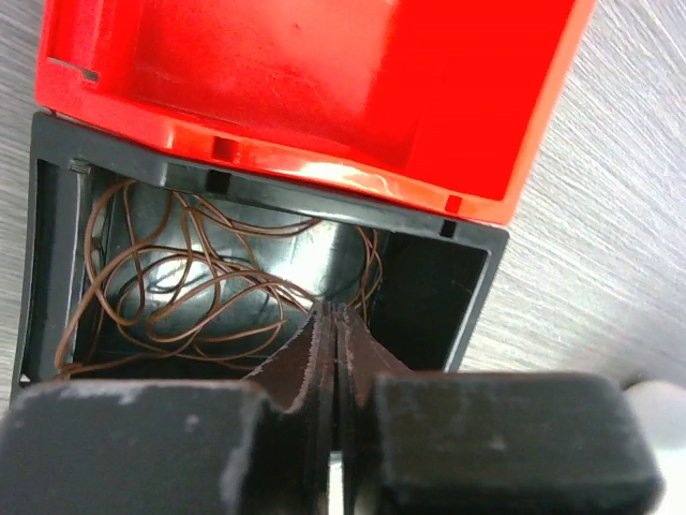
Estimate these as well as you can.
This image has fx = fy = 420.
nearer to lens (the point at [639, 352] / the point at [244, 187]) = the point at [244, 187]
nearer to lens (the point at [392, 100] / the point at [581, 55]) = the point at [392, 100]
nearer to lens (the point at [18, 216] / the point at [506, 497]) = the point at [506, 497]
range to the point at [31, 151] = 0.141 m
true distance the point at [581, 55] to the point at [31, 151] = 0.297 m
